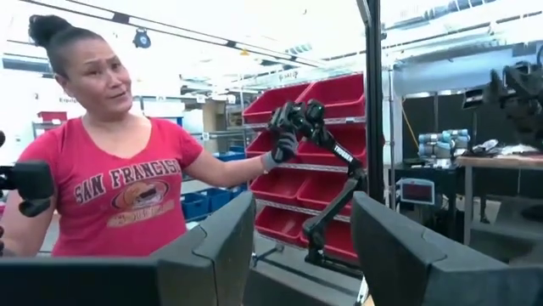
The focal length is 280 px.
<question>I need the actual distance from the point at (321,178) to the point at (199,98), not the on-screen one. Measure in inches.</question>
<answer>81.8 in</answer>
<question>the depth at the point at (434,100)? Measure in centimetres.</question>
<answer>367.0 cm</answer>
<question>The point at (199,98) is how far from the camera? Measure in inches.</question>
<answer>136.9 in</answer>
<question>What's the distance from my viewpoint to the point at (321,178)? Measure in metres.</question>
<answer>2.133 m</answer>
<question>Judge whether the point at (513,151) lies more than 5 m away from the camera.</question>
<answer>No</answer>
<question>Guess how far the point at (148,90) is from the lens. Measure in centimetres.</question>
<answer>315.7 cm</answer>
